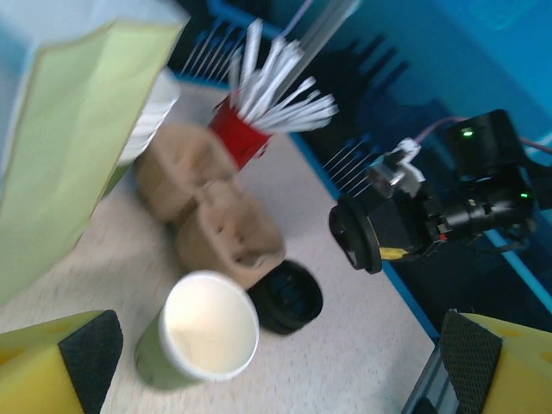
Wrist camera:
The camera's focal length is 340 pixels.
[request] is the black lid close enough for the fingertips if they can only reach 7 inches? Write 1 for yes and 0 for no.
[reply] 0
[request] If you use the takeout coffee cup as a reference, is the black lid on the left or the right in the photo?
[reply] Right.
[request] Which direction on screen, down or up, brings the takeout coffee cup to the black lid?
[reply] Up.
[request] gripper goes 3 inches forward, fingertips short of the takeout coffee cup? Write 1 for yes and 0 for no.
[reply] 1
